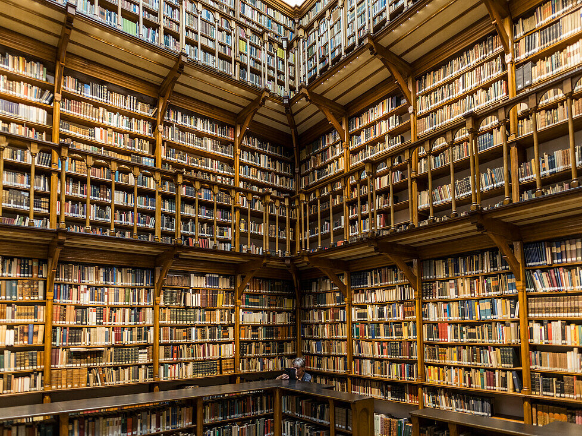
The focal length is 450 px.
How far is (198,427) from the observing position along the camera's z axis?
16.8ft

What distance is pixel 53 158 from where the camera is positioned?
5624 millimetres

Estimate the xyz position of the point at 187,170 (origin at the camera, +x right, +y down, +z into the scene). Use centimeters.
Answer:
(-168, -78, 739)

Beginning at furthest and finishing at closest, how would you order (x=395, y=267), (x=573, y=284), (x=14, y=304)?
(x=395, y=267) > (x=14, y=304) > (x=573, y=284)

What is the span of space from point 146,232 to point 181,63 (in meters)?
2.52

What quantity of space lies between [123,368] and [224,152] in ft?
12.4

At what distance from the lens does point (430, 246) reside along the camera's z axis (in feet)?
19.5

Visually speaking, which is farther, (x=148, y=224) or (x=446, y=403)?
(x=148, y=224)

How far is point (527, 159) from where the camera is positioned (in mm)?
5143

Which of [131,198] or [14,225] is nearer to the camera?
[14,225]

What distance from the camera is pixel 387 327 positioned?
254 inches

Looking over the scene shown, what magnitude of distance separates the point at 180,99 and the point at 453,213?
4.88 meters

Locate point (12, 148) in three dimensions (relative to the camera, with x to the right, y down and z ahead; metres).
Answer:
(-3.48, -0.87, 5.75)

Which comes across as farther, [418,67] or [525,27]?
[418,67]

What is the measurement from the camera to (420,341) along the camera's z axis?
5876mm

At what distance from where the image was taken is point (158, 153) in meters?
6.98

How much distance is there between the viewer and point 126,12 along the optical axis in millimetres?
6708

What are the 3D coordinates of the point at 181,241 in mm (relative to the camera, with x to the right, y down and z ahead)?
(-1505, 322, 6241)

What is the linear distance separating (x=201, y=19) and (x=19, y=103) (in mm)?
3049

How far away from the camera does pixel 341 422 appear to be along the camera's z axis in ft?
17.0

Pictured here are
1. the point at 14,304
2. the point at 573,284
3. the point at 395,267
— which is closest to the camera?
the point at 573,284

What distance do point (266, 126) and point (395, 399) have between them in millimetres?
5255

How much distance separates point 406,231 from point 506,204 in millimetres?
1291
